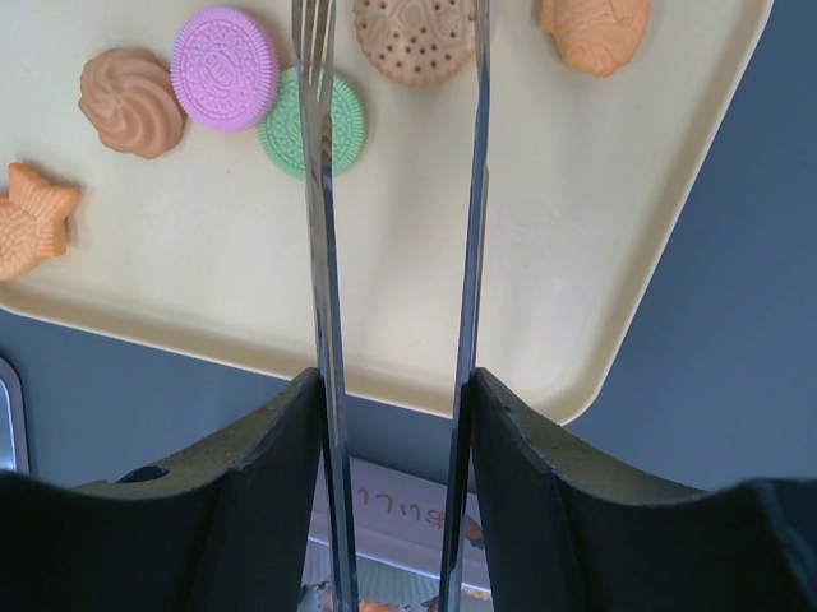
If a scanner swept across the photo starting from its right edge, which would it reach first, the irregular orange cookie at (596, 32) or the pink disc? The irregular orange cookie
Which side should I shove the brown swirl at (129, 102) from, right or left, so it slides out of the frame across the more distant side edge? Left
Would tapping the pink disc from the left move it closer to the middle of the image? Yes
To list the brown swirl ahead of the irregular orange cookie when naming things across the image from one edge to the other, which edge, left or right, do you begin at? Left
